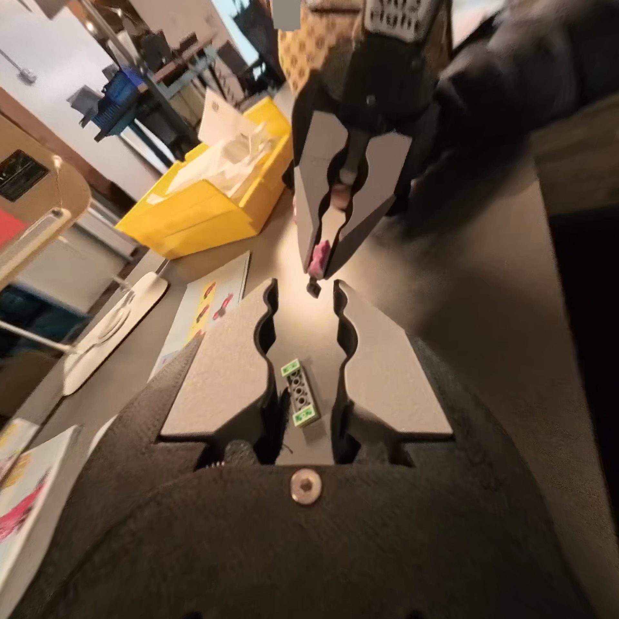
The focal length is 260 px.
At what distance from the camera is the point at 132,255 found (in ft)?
12.798

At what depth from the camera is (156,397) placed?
0.072 metres

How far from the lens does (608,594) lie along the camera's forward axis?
87 mm

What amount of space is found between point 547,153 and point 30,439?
1.765m

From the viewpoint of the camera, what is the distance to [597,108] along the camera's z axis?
3.562 ft

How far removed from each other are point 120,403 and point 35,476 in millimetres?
130

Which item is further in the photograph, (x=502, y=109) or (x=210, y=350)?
(x=502, y=109)

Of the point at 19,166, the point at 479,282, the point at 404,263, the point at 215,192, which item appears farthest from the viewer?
the point at 19,166

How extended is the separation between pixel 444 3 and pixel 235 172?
0.386 meters

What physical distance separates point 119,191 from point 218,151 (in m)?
2.768

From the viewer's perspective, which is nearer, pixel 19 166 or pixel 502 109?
pixel 502 109

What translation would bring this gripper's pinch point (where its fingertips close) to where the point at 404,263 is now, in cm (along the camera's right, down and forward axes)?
(7.8, -2.3, 6.2)

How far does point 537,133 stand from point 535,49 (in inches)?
55.75

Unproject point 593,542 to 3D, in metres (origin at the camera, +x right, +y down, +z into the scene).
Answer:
(0.103, 0.084, 0.094)

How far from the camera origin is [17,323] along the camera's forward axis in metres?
3.283

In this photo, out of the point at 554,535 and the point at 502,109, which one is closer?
the point at 554,535

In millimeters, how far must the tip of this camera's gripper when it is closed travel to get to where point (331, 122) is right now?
103

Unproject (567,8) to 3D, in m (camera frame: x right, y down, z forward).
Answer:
(0.191, -0.222, 0.192)

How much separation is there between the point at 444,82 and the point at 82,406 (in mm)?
550

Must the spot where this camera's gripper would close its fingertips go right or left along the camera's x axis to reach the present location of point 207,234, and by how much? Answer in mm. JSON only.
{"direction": "left", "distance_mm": 162}

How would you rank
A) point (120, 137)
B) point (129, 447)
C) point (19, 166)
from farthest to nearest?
point (120, 137) > point (19, 166) > point (129, 447)

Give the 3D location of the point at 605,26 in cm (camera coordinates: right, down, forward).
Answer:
(21.3, -20.3, 18.6)

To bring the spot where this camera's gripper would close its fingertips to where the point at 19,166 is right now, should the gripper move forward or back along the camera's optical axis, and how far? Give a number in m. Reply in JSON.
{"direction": "forward", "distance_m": 0.220}

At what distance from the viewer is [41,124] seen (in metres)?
2.079

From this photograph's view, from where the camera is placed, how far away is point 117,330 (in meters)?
0.442

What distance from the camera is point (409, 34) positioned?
0.529 ft

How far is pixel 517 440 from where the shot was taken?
12.0 cm
